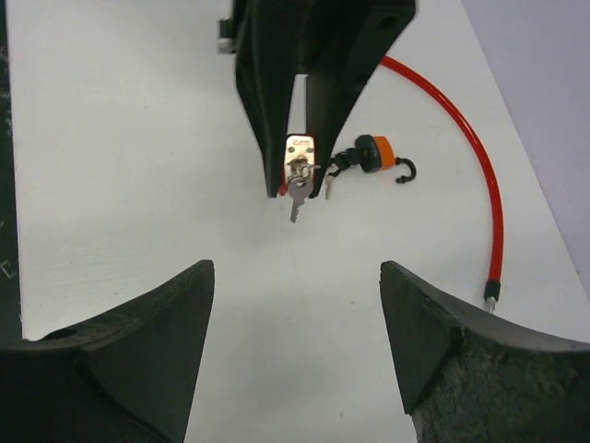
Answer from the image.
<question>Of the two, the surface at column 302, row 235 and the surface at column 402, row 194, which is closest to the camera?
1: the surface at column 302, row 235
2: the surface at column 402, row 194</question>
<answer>1</answer>
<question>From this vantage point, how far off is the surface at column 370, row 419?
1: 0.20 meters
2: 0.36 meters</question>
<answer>2</answer>
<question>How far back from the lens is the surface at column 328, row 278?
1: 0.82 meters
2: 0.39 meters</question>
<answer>2</answer>
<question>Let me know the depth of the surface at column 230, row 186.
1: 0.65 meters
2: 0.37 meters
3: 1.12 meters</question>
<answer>2</answer>
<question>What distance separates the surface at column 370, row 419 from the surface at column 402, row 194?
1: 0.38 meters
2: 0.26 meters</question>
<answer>2</answer>
